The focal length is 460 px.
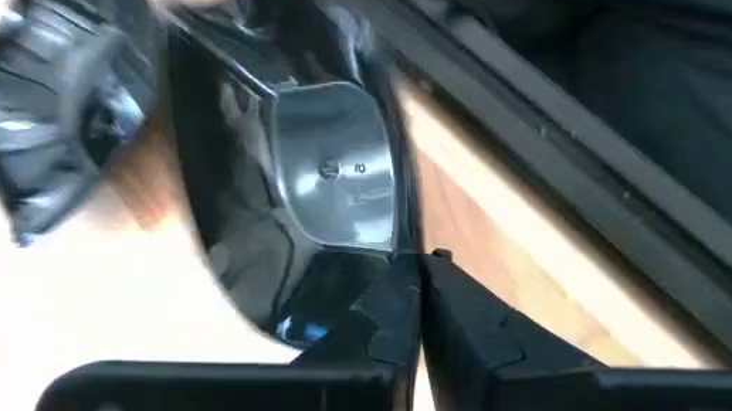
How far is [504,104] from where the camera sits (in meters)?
0.122

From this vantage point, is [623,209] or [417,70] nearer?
[623,209]

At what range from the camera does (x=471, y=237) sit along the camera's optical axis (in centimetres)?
12.1

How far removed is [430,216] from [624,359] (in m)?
0.057

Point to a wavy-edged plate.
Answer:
(273, 192)

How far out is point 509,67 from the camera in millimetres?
123

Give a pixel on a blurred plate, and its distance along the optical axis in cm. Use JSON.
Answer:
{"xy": [60, 105], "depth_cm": 14.7}

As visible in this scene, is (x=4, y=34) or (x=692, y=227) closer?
(x=692, y=227)

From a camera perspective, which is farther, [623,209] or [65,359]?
[65,359]

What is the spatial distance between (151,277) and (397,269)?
0.324 feet

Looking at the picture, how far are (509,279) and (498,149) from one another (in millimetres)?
34

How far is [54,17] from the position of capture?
0.487ft

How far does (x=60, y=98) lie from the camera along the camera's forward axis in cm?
14.7

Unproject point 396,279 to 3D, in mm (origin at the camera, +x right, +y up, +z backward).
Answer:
(6, -14, -89)

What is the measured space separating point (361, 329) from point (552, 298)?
6.5 centimetres

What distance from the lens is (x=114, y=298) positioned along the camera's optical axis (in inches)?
6.28

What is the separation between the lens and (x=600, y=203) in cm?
11.1

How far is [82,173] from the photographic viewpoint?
0.479 feet

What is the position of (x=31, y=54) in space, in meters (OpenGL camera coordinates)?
(-0.110, 0.050, -0.151)
